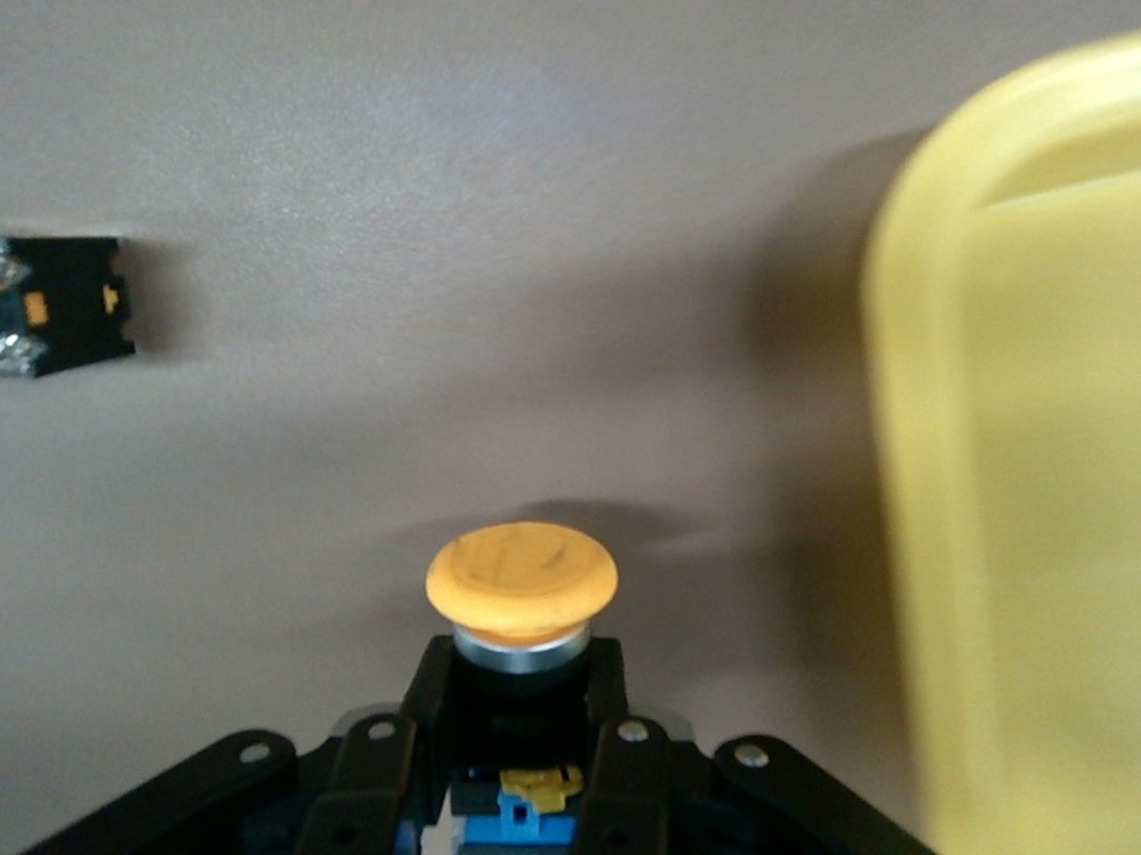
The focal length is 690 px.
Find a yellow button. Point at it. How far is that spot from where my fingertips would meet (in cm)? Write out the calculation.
Where the fingertips would meet: at (529, 681), depth ≈ 16.4 cm
Yellow button: at (521, 585), depth ≈ 13.6 cm
Forward = object depth - fingertip depth = 13.6 - 16.4 = -2.8 cm
Right of the fingertips ≈ 0.0 cm
Down from the fingertips ≈ -2.9 cm
Distance = sqrt(forward^2 + right^2 + down^2) = sqrt((-2.8)^2 + 0.0^2 + (-2.9)^2) = 4.0 cm
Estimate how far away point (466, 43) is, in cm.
15.4
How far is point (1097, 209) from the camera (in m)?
0.152
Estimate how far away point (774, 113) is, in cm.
15.2
